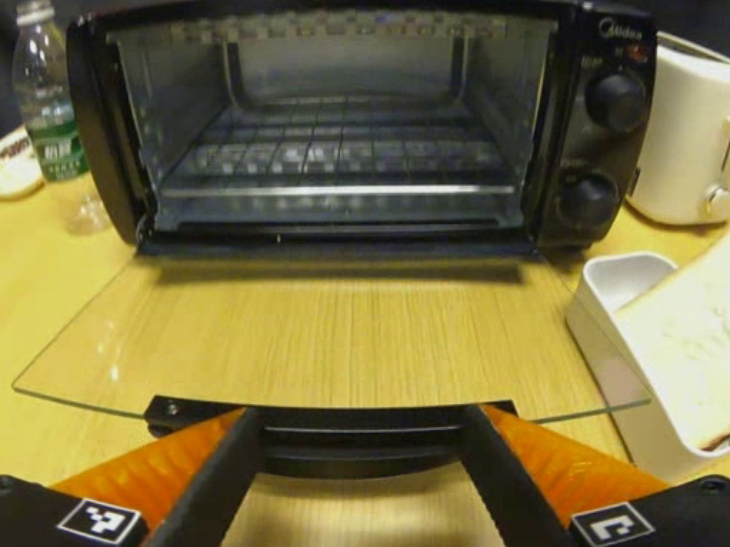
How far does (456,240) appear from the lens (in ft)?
0.898

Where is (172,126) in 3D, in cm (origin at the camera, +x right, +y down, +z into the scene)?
(-13.8, -11.5, 28.8)

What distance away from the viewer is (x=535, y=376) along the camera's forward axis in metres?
0.227

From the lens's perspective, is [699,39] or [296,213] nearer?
[296,213]

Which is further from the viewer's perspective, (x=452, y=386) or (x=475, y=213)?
(x=475, y=213)

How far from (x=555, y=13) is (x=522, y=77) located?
5.9cm

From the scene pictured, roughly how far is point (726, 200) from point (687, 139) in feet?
0.256

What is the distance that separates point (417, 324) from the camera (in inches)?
10.19

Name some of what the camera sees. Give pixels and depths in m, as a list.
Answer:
- toaster (700,133): 0.248 m
- white tray (599,307): 0.205 m
- door handle (350,433): 0.151 m

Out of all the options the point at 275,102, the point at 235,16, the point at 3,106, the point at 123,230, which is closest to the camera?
the point at 235,16

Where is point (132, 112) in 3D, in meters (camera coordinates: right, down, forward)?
(-0.140, -0.105, 0.230)

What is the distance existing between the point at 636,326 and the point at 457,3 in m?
0.204

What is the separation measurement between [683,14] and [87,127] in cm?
79.3

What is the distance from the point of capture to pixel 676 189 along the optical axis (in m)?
0.287

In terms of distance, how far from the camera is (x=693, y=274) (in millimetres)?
203

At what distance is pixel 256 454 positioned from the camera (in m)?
0.143

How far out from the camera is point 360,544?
0.162 metres

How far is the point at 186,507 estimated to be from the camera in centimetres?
8.8
